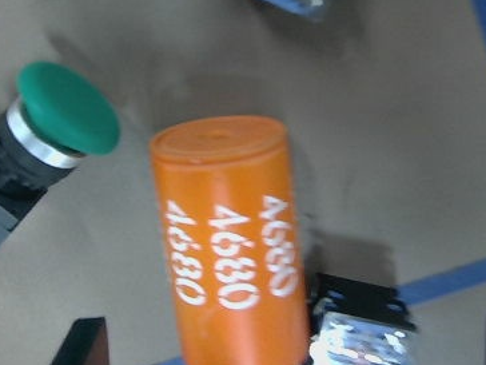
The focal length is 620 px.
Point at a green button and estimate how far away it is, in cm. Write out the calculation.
Position in the image: (70, 112)
Edges: (17, 85), (117, 135)
Size in the image = √((117 − 17)² + (135 − 85)²) = 112 px
Physical size ≈ 3.5 cm
Depth = focal length × physical size ÷ size in the image = 620 × 3.5 ÷ 112 = 19.4 cm
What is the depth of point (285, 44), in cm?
22.4
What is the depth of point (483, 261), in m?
0.241
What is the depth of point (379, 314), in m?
0.227
